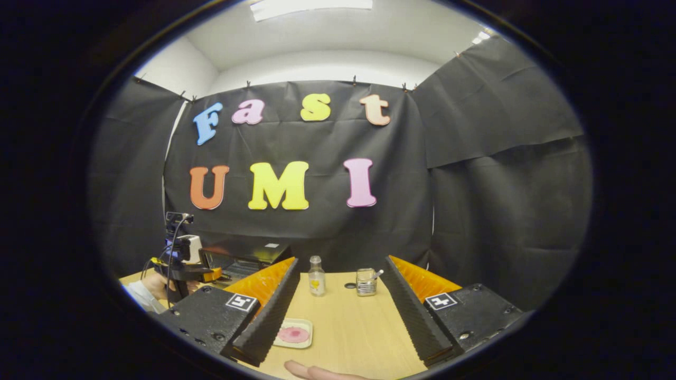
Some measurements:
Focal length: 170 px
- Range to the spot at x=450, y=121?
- The spot at x=450, y=121 sits about 0.671 metres away.
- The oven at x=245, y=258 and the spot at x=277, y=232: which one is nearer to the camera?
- The oven at x=245, y=258.
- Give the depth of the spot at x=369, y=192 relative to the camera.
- That's 0.940 metres.
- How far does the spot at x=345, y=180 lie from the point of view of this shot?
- The spot at x=345, y=180 sits about 0.945 metres away.
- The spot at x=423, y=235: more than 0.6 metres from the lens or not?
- Yes
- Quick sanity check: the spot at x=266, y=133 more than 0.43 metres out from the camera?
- Yes
